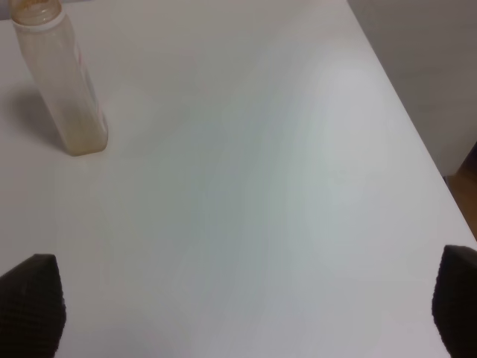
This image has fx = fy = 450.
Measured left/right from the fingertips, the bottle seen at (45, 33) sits 146 millimetres to the left.
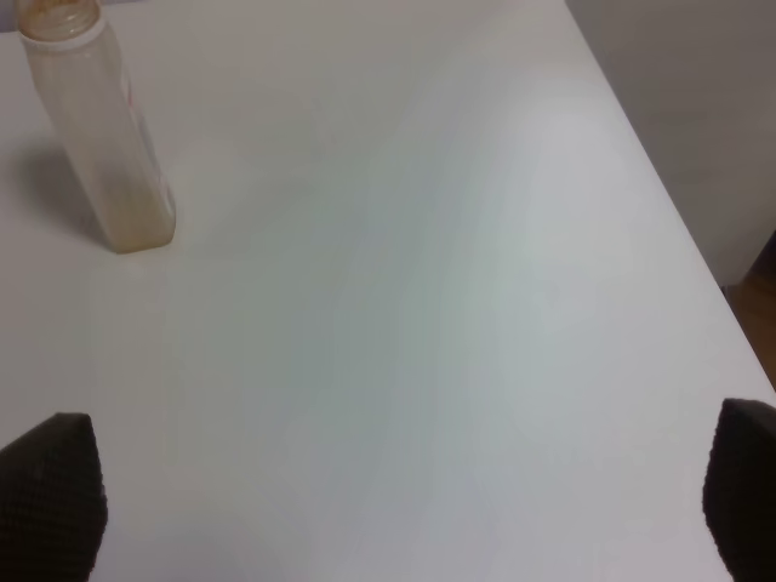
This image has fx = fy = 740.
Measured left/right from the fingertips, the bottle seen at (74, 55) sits 146 millimetres to the left.
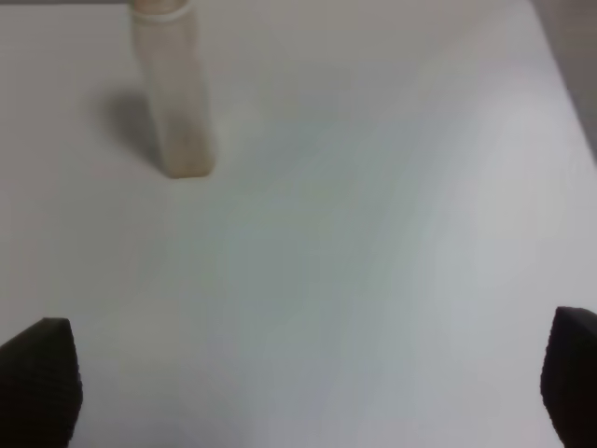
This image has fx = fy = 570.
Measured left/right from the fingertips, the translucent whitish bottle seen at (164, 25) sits 81 millimetres to the left.
